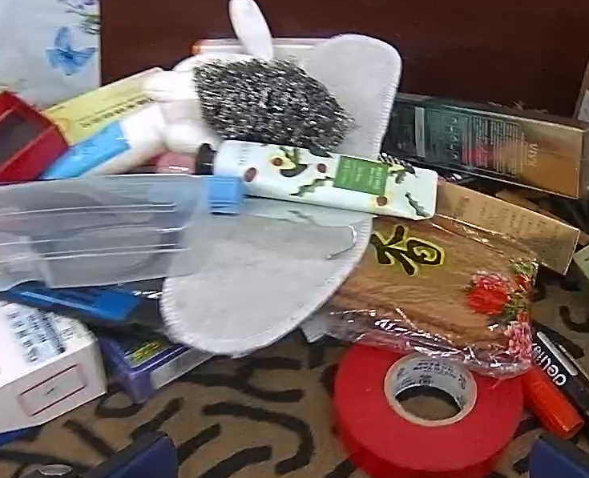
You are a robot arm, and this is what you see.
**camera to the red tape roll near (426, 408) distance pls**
About 22.2 cm.

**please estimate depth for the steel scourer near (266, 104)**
About 27.2 cm.

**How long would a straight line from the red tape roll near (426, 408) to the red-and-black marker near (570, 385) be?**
About 6.0 cm.

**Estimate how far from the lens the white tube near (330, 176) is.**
About 26.5 cm.

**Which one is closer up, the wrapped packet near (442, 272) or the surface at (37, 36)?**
The wrapped packet near (442, 272).

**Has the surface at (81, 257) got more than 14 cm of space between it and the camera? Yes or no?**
Yes.

